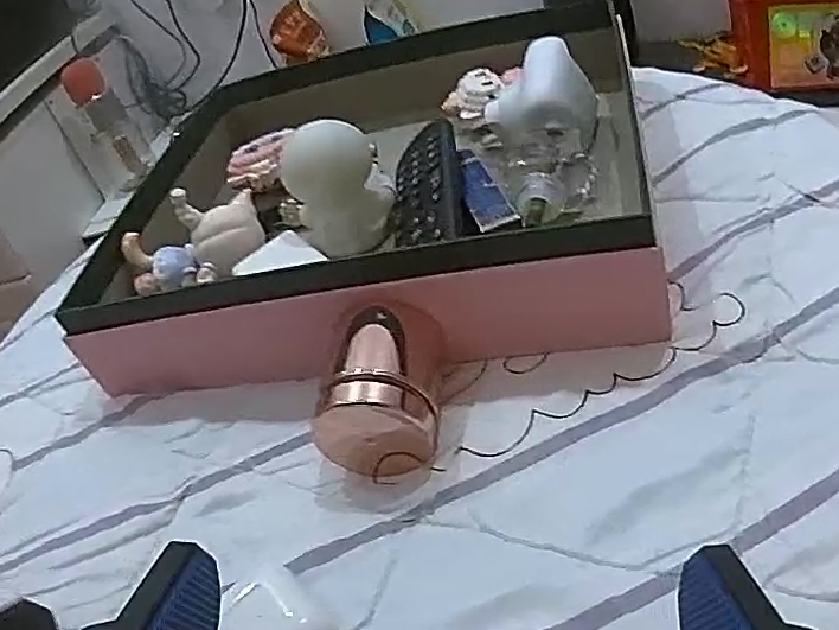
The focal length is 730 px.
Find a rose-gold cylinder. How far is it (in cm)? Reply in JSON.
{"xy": [376, 412], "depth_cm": 25.7}
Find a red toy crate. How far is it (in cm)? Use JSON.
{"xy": [798, 37], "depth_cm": 88.5}
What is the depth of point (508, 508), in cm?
25.1
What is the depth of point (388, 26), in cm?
108.6
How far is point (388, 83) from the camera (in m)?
0.461
